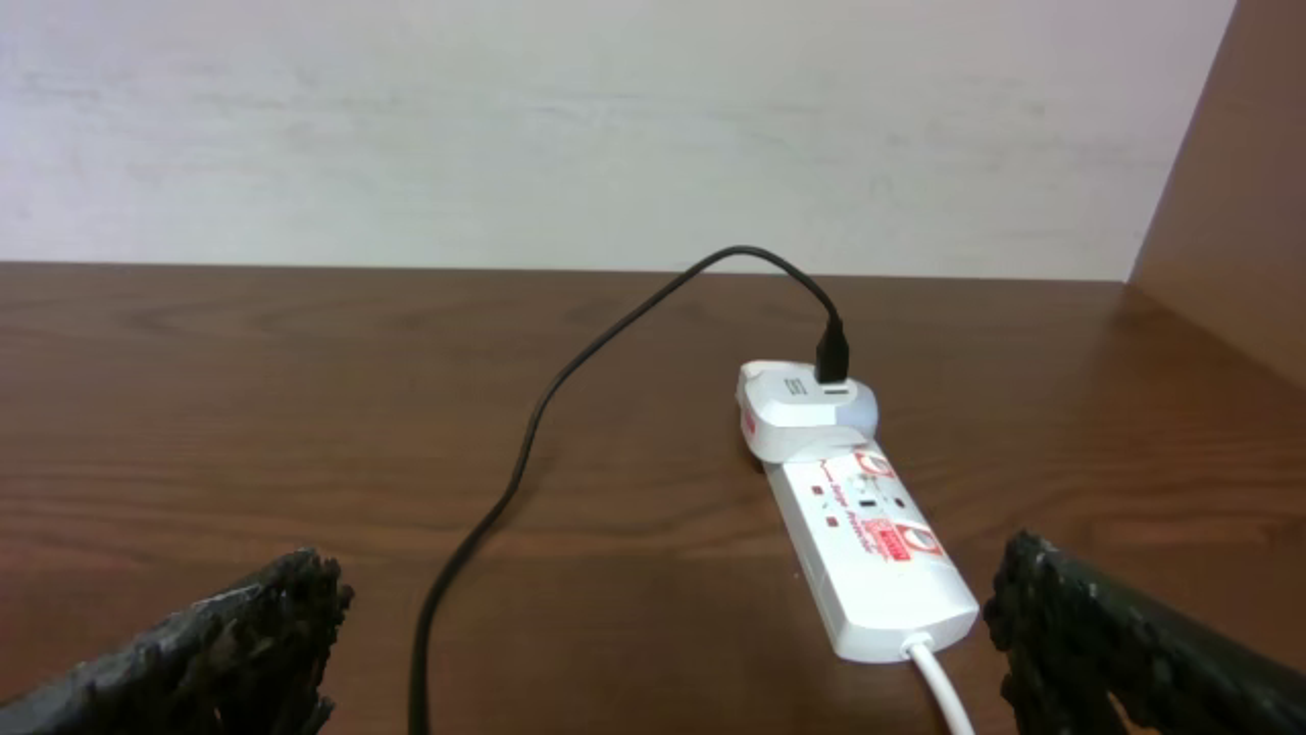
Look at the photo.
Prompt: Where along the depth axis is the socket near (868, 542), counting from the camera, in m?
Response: 0.298 m

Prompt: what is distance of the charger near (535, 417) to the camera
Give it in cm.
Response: 39.6 cm

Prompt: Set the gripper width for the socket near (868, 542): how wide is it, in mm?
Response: 65 mm

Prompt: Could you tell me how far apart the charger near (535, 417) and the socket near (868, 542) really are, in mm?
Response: 199 mm

